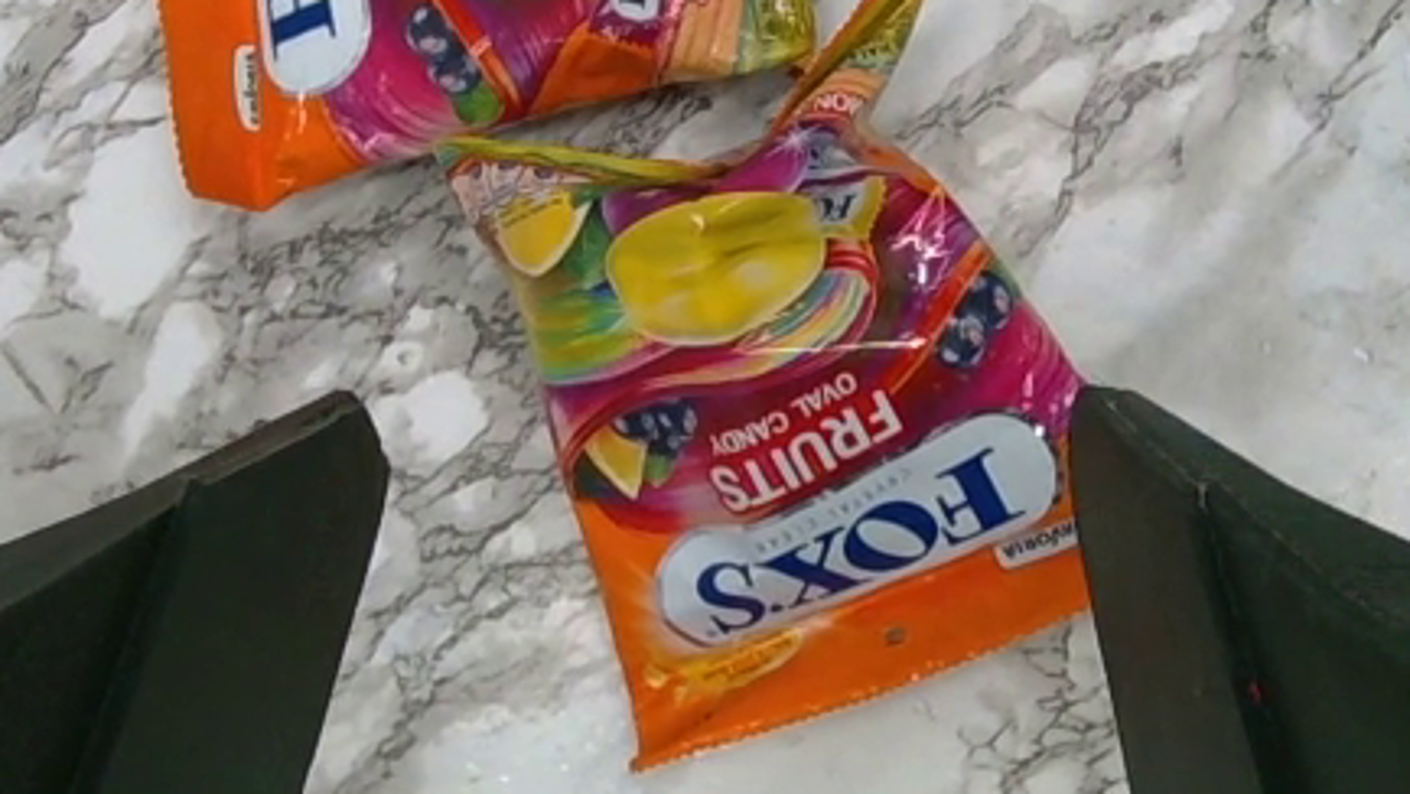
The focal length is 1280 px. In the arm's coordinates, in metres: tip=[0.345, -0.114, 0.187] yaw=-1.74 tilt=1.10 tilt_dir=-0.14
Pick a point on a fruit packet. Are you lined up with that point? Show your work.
Fruit packet: at (812, 398)
Going straight down, the gripper lands at: (781, 479)
Gap right in the picture: about 0.006 m
Gap up in the picture: about 0.016 m
Picture right, in the arm's axes = (cos(yaw), sin(yaw)) = (cos(-1.74), sin(-1.74)) = (-0.168, -0.986)
Picture up, in the arm's axes = (-sin(yaw), cos(yaw)) = (0.986, -0.168)
Move = gap right * picture right + gap up * picture up = 0.006 * (-0.168, -0.986) + 0.016 * (0.986, -0.168) = (0.015, -0.009) m
New position = tip + move = (0.345, -0.114) + (0.015, -0.009) = (0.360, -0.123) m
Distance to move = sqrt(0.015^2 + (-0.009)^2) = 0.017 m
Lined up (within 0.02 m)? 0.017 < 0.02, so yes
